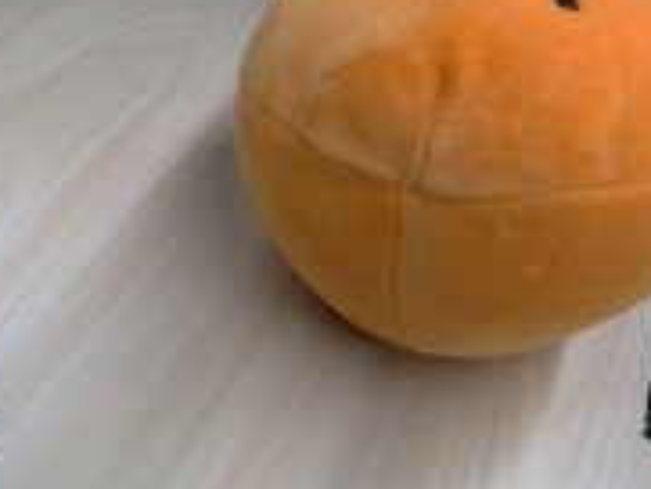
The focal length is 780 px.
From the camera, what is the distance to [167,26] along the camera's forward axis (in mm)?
301

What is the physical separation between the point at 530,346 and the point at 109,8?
211 mm

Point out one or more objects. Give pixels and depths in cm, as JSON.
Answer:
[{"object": "plush", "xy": [505, 113], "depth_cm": 14.5}]

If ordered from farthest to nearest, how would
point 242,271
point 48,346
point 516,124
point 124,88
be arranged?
point 124,88, point 242,271, point 48,346, point 516,124

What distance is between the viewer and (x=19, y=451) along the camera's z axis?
17.1 centimetres

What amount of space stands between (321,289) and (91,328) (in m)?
0.062

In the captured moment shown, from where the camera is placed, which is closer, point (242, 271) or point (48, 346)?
point (48, 346)

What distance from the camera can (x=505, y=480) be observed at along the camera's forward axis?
0.655 ft

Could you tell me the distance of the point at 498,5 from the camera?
0.488ft

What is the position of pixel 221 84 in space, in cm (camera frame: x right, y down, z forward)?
(-3.9, -5.9, 28.4)

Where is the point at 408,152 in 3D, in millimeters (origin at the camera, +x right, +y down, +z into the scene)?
(15, -17, 148)

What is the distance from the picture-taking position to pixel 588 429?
0.217 m

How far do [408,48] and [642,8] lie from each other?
0.160ft

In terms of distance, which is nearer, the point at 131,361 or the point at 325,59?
the point at 325,59

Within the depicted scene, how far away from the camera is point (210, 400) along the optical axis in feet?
0.634

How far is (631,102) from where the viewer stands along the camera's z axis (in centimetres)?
14.9

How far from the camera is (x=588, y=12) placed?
0.152m

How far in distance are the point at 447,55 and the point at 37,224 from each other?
0.130 metres
